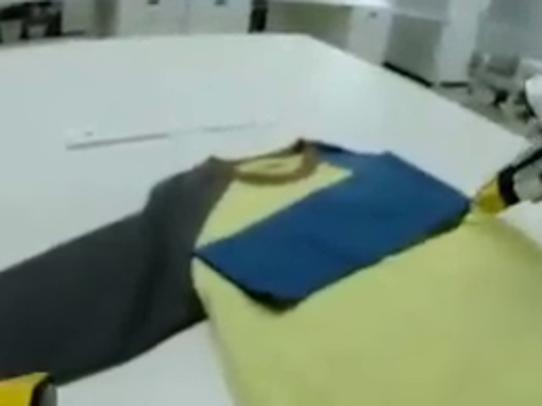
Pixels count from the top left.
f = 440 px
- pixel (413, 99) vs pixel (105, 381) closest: pixel (105, 381)
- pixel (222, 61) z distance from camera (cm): 87.7
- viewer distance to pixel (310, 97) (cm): 73.8
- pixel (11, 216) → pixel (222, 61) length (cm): 61.5
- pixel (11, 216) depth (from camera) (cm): 35.9
